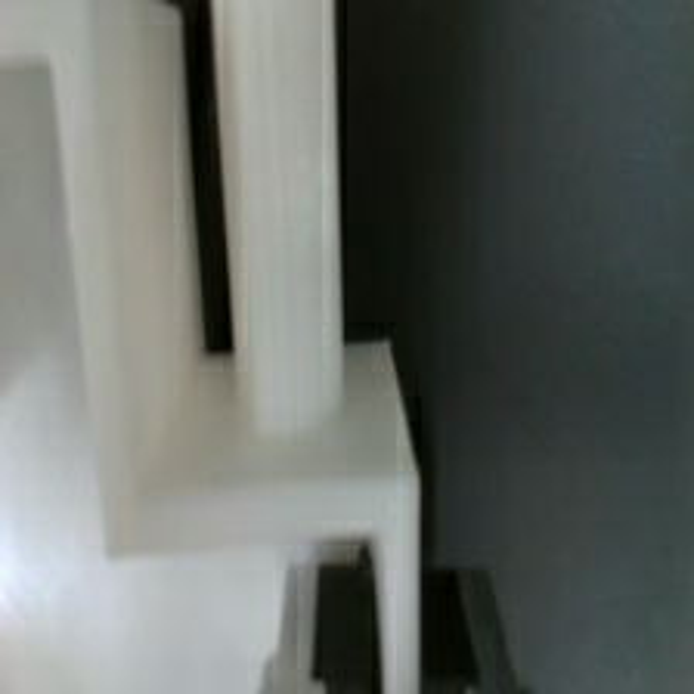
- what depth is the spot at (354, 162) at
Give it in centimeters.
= 7.9
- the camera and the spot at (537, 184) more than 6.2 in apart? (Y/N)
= N
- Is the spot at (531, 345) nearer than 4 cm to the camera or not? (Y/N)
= N
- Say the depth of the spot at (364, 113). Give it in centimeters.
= 7.7
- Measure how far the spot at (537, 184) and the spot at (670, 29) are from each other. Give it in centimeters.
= 2.4
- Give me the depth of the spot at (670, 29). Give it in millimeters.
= 76
